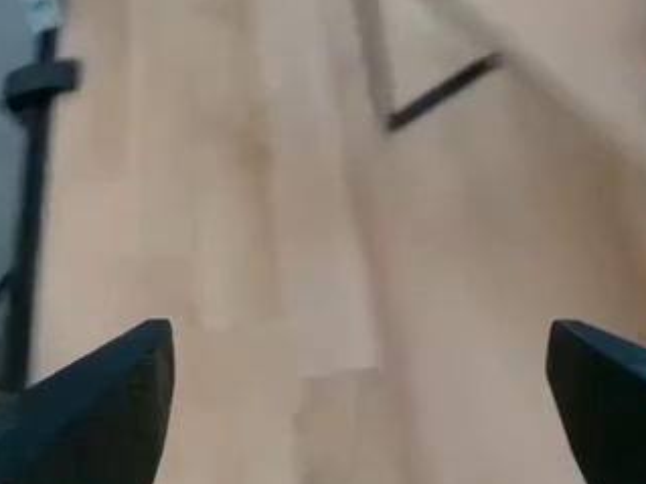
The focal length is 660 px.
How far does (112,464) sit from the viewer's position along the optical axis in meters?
0.080

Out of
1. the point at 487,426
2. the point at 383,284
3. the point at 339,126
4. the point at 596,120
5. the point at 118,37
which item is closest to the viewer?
the point at 596,120

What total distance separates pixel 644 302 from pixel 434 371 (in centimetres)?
10.8

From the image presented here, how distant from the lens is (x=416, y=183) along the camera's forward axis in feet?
1.234

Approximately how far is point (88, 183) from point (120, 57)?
0.348 feet

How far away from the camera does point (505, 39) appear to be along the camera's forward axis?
0.731ft

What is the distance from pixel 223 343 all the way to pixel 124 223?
0.106 m

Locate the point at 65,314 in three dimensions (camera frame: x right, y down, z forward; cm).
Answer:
(-15.1, 4.3, 38.1)

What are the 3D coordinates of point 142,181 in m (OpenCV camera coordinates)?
(-0.115, -0.039, 0.414)

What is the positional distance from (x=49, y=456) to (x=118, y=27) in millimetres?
473

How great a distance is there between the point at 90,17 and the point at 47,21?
0.034m

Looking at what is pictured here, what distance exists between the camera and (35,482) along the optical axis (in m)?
0.062

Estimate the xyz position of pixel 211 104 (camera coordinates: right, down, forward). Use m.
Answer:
(-0.074, -0.091, 0.432)

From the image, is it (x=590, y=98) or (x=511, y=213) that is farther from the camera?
(x=511, y=213)

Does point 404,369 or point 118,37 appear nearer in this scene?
point 404,369

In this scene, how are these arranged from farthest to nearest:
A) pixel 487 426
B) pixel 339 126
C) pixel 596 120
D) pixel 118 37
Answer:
1. pixel 118 37
2. pixel 339 126
3. pixel 487 426
4. pixel 596 120

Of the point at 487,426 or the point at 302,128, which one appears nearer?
the point at 487,426

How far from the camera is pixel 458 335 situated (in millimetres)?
333

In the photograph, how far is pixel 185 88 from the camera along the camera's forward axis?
44.3cm

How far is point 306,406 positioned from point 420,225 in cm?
11.5

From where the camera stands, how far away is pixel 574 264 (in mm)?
337

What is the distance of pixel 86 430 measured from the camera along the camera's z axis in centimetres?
7.2

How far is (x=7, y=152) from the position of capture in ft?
5.201
